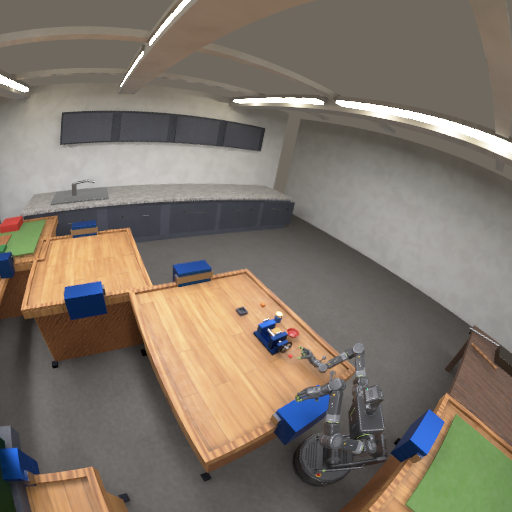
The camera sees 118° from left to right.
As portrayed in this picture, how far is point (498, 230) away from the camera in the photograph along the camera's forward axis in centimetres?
341.7

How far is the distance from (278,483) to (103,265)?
9.118 feet

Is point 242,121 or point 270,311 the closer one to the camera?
point 270,311

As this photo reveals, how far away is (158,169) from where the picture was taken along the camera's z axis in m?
5.460

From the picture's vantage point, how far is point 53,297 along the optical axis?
1.762 metres

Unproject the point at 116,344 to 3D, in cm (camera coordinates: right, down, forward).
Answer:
(-155.3, 98.5, 234.8)

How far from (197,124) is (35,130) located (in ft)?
12.486

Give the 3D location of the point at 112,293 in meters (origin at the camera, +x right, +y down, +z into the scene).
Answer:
(-1.319, 0.345, 2.009)

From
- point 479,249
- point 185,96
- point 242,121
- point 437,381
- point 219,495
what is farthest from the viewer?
point 242,121

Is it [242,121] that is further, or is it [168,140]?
[242,121]

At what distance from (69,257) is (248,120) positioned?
5659 mm

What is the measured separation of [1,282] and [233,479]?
3104mm

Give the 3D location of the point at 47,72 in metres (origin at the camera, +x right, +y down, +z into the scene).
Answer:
(-3.066, -2.699, 1.994)

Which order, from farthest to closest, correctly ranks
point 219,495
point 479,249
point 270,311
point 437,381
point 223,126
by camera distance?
point 223,126 > point 479,249 > point 437,381 > point 270,311 > point 219,495

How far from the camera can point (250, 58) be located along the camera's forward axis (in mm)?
2082

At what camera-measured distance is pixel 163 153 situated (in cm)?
533.1

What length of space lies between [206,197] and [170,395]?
4.412 metres

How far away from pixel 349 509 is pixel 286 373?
1334 millimetres

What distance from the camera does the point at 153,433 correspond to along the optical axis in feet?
5.613

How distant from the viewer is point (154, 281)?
12.252ft

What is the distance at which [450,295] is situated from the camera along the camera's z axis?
4.506m

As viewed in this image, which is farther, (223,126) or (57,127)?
(223,126)

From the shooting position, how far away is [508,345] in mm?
3211
